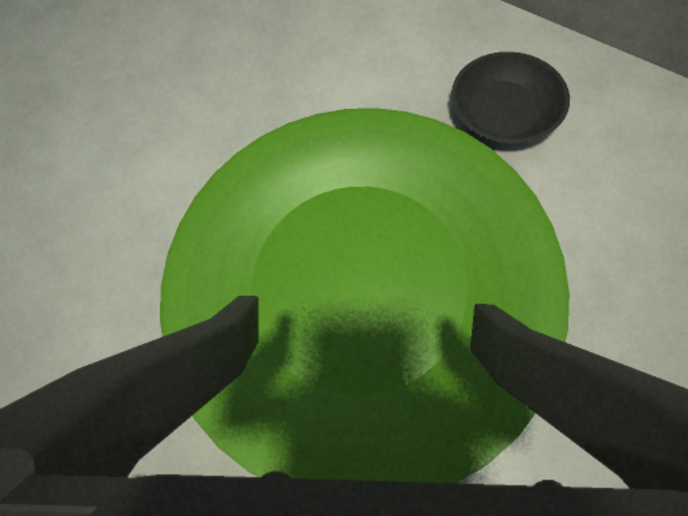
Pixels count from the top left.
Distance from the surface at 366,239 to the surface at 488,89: 6 inches
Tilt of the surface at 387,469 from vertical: 67 degrees
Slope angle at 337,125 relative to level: 23 degrees
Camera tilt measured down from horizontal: 70 degrees
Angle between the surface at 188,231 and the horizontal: 22 degrees
